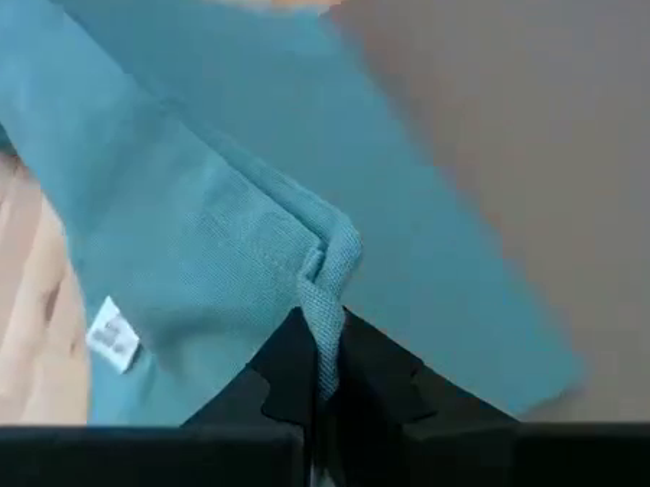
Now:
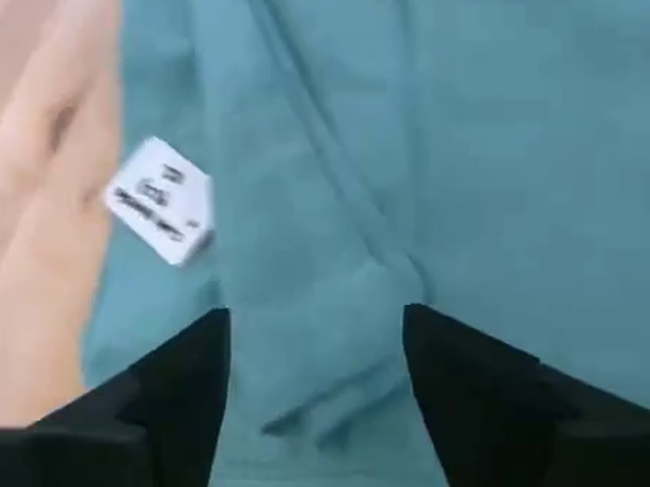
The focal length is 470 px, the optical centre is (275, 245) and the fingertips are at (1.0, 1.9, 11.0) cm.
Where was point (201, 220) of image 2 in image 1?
[135, 337]
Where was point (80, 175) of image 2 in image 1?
[67, 332]
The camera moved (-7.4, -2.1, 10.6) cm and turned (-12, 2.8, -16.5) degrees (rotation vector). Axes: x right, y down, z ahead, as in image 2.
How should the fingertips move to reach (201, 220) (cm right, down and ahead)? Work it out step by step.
Match in image 1: (135, 337)
Lens distortion: small
Corrected for the turn = (135, 337) rotated by (12, -2.8, 16.5) degrees = (105, 193)
Disparity in x = 105 - 201 = -96 px
Pixels from centre = 105 - 275 = -170 px
Depth = (focal length × move right - pixels from centre × move ahead) / disparity = (470 × (-7.4) - (-170) × 10.6) / (-96) = (-3478 - (-1802)) / (-96) = -1676 / (-96) = 17.5 cm
Right of the camera = (x - centre x) × depth / focal length = (201 - 275) × 17.5 / 470 = -2.8 cm
Down from the camera = (y - centre y) × depth / focal length = (220 - 245) × 17.5 / 470 = -0.9 cm
From the fingertips = (right, down, depth) - fingertips = (-2.8, -0.9, 17.5) - (1.0, 1.9, 11.0) = (-3.8, -2.8, 6.5) cm
Would the fingertips close on that exact spot? no
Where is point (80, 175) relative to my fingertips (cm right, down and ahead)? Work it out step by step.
Match in image 1: (67, 332)
Lens distortion: small
Corrected for the turn = (67, 332) rotated by (12, -2.8, 16.5) degrees = (37, 168)
Disparity in x = 37 - 80 = -43 px
Pixels from centre = 37 - 275 = -238 px
Depth = (focal length × move right - pixels from centre × move ahead) / disparity = (470 × (-7.4) - (-238) × 10.6) / (-43) = (-3478 - (-2522.8)) / (-43) = -955.2 / (-43) = 22.2 cm
Right of the camera = (x - centre x) × depth / focal length = (80 - 275) × 22.2 / 470 = -9.2 cm
Down from the camera = (y - centre y) × depth / focal length = (175 - 245) × 22.2 / 470 = -3.3 cm
From the fingertips = (right, down, depth) - fingertips = (-9.2, -3.3, 22.2) - (1.0, 1.9, 11.0) = (-10.2, -5.2, 11.2) cm
Would the fingertips close on that exact spot? no
